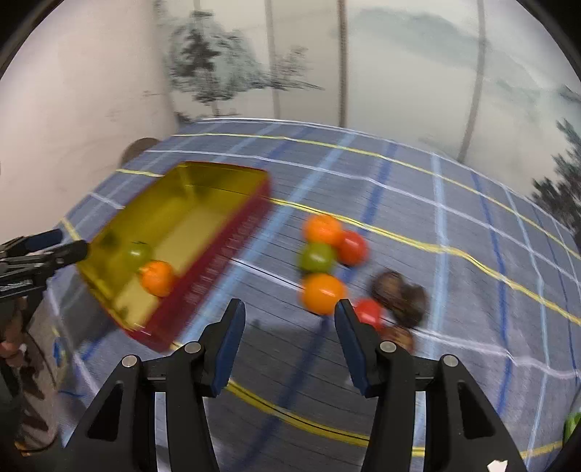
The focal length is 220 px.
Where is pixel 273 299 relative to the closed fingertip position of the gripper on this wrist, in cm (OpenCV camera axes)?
(-1.5, 1.3, 7.2)

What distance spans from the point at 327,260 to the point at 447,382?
148 millimetres

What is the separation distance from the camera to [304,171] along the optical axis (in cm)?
35.4

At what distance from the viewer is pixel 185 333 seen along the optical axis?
0.18m

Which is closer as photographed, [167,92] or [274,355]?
[274,355]

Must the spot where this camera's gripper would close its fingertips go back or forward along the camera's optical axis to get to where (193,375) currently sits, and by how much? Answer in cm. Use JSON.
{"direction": "back", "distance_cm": 6.8}

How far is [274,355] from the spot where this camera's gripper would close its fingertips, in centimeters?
6.5

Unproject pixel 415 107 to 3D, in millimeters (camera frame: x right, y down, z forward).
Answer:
(451, -494, 582)

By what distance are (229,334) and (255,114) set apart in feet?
4.49

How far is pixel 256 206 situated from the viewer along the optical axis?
0.819ft

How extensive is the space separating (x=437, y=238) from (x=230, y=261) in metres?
0.25

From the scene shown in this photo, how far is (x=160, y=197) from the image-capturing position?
0.30 m

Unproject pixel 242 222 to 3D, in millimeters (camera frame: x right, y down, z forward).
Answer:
(-49, -25, 230)

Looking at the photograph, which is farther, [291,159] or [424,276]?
[291,159]

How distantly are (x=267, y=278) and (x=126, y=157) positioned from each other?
5.594 ft

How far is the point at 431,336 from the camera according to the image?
0.529ft

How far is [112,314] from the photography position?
140 millimetres

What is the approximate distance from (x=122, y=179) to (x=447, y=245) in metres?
0.66

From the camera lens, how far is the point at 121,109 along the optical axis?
106.2 centimetres

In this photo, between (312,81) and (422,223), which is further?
(312,81)

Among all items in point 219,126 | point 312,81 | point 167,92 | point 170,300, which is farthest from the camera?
point 167,92

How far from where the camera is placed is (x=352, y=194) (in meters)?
0.30

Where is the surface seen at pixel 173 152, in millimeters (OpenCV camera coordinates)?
(-299, -244, 486)

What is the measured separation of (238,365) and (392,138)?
0.88 meters

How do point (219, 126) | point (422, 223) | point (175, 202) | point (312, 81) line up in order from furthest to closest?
point (312, 81), point (219, 126), point (175, 202), point (422, 223)

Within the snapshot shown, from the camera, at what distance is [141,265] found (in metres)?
0.21

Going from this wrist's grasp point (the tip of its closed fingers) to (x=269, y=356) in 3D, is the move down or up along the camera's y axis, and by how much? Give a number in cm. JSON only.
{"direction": "down", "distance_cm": 5.3}
